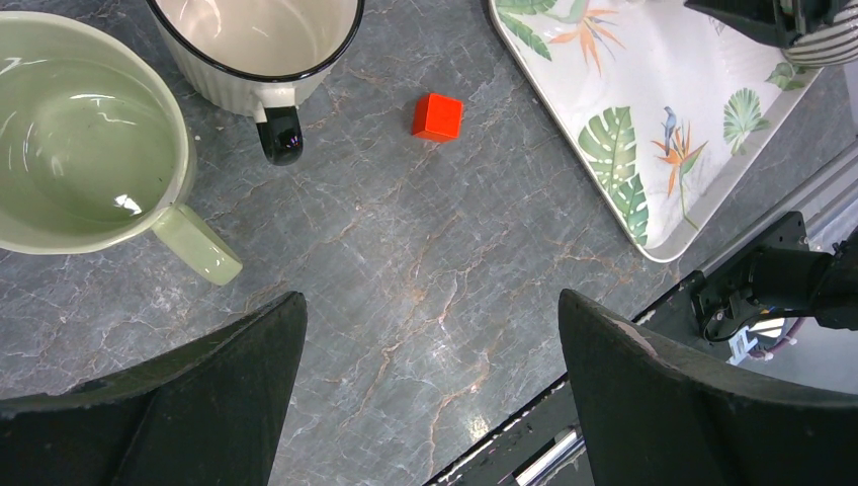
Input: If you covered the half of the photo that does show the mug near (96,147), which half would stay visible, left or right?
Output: Right
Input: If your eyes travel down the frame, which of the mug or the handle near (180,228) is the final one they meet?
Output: The handle
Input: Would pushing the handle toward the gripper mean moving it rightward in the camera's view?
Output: Yes
